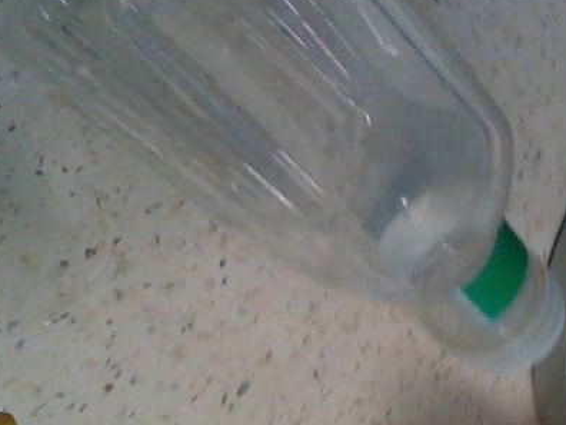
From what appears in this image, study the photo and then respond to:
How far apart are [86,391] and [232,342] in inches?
1.68

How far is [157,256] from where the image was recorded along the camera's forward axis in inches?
5.85

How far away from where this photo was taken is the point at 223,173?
0.504ft

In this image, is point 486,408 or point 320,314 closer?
point 320,314

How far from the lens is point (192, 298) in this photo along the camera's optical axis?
0.511 feet

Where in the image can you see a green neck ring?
(498, 275)

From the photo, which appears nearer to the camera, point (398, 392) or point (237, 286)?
point (237, 286)

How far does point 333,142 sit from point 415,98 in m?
0.03

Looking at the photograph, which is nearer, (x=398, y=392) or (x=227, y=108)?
(x=227, y=108)

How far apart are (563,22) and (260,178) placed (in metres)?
0.13

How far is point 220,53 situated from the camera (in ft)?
0.48

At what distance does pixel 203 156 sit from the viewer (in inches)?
5.90

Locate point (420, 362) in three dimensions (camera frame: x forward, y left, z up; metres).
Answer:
(0.205, -0.052, -0.056)

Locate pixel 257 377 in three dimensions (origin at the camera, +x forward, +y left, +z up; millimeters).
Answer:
(171, 8, -51)

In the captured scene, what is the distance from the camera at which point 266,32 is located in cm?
15.2

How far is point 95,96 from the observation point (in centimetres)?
13.4

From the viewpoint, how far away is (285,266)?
0.553 feet

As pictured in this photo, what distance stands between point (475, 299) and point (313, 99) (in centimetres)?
7.2
